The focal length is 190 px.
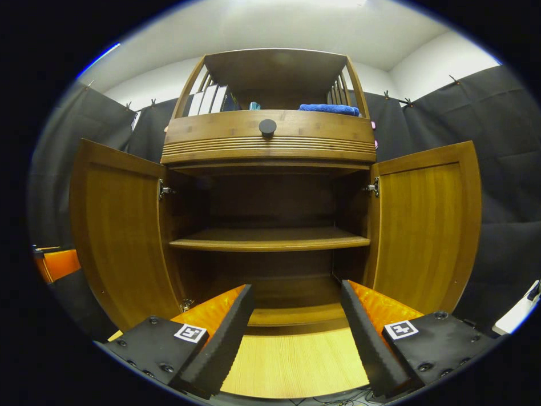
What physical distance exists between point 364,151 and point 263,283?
2.483 feet

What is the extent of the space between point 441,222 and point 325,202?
596 millimetres

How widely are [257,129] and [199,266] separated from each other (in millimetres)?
594

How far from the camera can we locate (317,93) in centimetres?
79.0

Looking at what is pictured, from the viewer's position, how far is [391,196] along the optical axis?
36.5 centimetres

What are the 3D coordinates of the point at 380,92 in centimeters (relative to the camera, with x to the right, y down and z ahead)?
(84.4, -103.1, 100.3)

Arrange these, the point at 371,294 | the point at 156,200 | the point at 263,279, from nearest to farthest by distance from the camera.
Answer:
the point at 371,294 < the point at 156,200 < the point at 263,279

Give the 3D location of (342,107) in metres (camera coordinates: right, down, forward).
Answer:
(0.210, -0.339, 0.455)

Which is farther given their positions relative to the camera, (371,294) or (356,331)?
(371,294)

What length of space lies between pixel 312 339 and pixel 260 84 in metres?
1.248

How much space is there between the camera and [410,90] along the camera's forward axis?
911 mm

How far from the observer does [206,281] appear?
68.3 centimetres

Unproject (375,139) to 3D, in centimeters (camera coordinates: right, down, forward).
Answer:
(68.3, -48.9, 99.1)

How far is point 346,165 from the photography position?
437 millimetres

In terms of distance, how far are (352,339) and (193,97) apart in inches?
43.28

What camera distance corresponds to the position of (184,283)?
0.487 m

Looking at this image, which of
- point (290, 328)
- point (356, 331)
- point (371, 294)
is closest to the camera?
point (356, 331)

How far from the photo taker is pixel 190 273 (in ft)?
1.822

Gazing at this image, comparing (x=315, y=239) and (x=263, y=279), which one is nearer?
(x=315, y=239)

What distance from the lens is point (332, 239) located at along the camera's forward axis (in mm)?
490

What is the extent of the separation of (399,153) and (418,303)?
3.713 ft

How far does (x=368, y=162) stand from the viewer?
0.430 m

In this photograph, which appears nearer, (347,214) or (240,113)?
(240,113)
